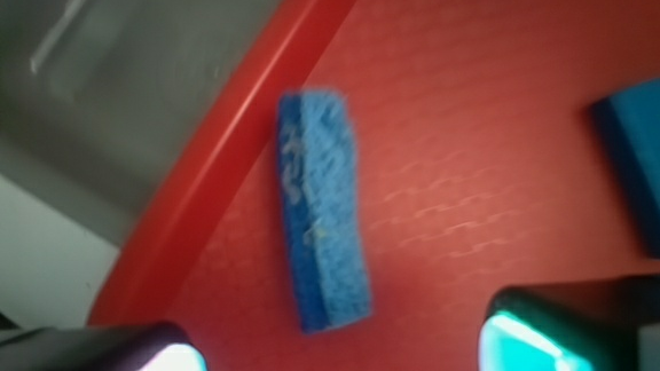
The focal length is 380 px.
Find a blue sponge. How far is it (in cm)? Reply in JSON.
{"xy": [316, 148], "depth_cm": 10.9}
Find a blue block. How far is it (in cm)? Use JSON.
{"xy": [643, 123], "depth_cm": 12.6}
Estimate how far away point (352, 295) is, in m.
0.106
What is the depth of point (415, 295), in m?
0.132
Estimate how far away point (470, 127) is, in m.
0.140
